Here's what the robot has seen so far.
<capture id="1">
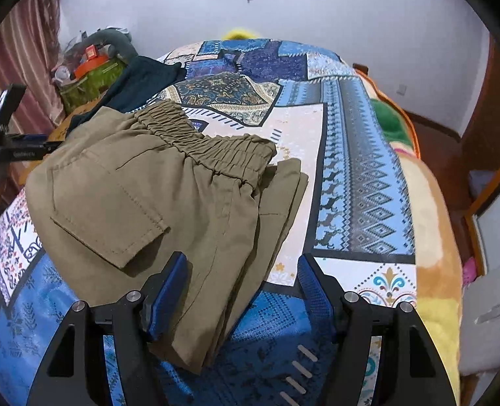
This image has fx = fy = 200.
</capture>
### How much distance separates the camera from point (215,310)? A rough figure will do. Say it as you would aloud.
Ten centimetres

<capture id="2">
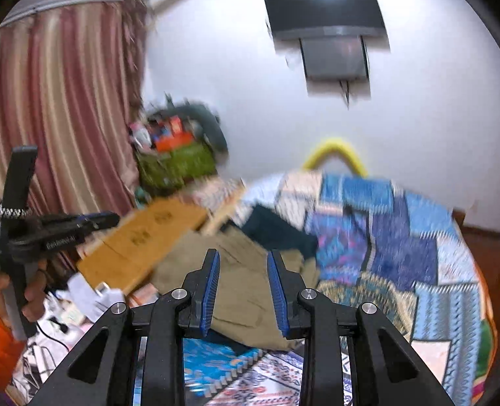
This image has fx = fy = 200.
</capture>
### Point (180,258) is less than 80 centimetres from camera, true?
Yes

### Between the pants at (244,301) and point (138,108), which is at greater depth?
Point (138,108)

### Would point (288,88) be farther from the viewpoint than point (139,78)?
No

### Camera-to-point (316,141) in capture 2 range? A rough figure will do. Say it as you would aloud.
One hundred thirty centimetres

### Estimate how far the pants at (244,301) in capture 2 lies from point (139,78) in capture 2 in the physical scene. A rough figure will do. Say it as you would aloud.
Two hundred ten centimetres

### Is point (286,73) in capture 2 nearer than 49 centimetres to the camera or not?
No

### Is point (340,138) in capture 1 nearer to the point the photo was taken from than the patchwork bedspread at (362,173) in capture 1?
No

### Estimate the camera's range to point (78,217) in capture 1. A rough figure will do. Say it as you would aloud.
Ten centimetres

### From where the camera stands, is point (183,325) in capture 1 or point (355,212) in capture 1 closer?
Point (183,325) in capture 1

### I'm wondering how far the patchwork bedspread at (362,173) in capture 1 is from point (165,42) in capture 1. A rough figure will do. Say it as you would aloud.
One hundred seventy-one centimetres

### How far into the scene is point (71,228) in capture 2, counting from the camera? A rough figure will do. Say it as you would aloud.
Twelve centimetres

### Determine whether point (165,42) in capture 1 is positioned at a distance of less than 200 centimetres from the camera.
Yes

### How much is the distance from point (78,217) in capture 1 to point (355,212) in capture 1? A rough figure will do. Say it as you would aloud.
Twenty centimetres

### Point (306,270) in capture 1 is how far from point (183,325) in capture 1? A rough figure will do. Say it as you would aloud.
Seven centimetres

